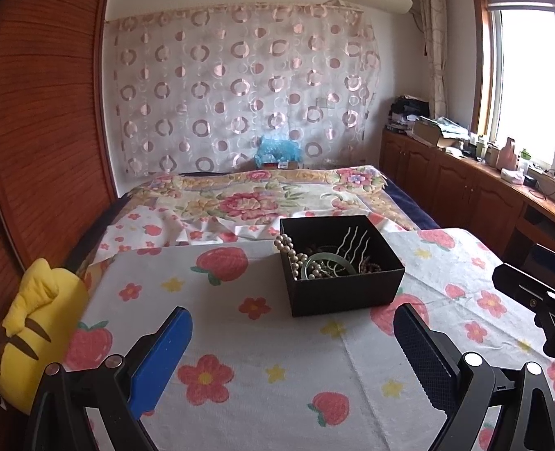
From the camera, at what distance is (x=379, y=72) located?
1.83m

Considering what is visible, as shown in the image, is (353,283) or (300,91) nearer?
(353,283)

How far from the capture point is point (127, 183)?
2.00 m

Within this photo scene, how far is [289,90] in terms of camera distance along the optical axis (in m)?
1.87

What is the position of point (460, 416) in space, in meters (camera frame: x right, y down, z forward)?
(0.044, 0.046, 0.035)

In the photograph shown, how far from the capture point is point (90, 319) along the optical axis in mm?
247

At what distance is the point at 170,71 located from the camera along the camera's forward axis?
1620 millimetres

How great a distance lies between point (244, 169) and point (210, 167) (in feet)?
0.96

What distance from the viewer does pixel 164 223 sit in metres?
0.95

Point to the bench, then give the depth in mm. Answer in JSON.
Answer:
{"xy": [253, 367], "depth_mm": 214}

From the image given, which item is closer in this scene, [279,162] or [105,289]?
[105,289]

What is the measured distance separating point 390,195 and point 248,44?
5.172 feet

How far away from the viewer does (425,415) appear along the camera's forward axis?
0.495 ft

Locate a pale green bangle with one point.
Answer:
(326, 265)

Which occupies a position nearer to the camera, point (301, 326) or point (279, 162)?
point (301, 326)

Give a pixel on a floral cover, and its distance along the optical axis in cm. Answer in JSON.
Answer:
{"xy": [253, 199], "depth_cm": 120.7}

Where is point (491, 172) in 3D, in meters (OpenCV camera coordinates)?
(1.253, -0.333, 1.067)

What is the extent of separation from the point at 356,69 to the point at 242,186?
4.896ft

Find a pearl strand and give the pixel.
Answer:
[290, 251]

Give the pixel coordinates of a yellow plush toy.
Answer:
(35,326)

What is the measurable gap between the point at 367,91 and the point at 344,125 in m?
0.40

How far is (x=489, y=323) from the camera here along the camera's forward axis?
22.6cm
